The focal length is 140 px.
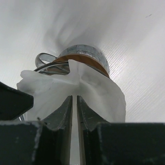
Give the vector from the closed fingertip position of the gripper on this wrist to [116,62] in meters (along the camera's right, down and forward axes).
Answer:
(0.077, -0.059, 0.124)

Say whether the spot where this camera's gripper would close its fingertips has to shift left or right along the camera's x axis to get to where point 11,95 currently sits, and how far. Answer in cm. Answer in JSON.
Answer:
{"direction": "left", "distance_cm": 5.3}

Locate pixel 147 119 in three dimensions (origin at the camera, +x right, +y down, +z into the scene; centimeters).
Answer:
(15.0, 8.6, 31.9)

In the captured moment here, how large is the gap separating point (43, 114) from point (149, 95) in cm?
23.8

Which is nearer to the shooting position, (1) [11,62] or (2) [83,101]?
(2) [83,101]

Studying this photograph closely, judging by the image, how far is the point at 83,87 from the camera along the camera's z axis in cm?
15.1

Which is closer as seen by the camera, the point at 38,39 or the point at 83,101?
the point at 83,101

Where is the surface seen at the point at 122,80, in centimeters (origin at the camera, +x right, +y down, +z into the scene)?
(8.3, -0.5, 28.7)

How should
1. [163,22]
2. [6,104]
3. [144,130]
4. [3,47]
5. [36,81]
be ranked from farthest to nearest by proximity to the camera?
1. [3,47]
2. [163,22]
3. [36,81]
4. [6,104]
5. [144,130]

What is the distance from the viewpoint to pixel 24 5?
0.799 feet

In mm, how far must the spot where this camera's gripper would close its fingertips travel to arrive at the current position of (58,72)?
36

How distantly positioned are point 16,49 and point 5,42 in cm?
2.8

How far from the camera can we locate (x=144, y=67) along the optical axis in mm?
274

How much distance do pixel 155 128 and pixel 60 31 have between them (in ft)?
0.84

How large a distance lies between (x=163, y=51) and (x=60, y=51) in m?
0.20

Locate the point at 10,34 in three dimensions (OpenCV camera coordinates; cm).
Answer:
(-14.7, -9.8, 26.5)

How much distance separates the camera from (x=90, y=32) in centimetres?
25.5

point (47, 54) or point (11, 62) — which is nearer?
point (47, 54)

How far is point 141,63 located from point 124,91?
0.219ft

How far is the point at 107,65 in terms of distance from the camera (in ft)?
0.89

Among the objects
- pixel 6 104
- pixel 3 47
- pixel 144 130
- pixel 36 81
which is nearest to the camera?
pixel 144 130

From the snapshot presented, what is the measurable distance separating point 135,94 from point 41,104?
0.718 feet

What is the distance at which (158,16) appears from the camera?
240mm

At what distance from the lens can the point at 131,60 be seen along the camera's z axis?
270 mm

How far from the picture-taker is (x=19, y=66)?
289 millimetres

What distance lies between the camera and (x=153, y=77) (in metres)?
0.28

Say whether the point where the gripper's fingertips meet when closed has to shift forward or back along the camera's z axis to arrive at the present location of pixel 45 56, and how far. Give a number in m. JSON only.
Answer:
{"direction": "forward", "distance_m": 0.099}
